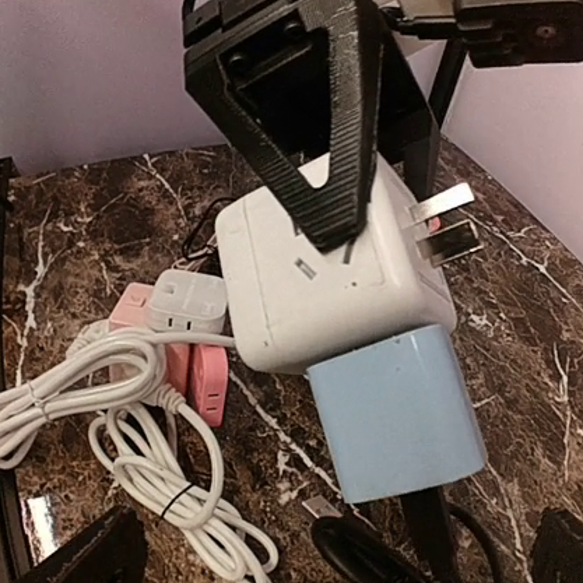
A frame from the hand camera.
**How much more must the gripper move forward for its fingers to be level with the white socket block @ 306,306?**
0.053 meters.

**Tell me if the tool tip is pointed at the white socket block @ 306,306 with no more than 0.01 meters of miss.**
No.

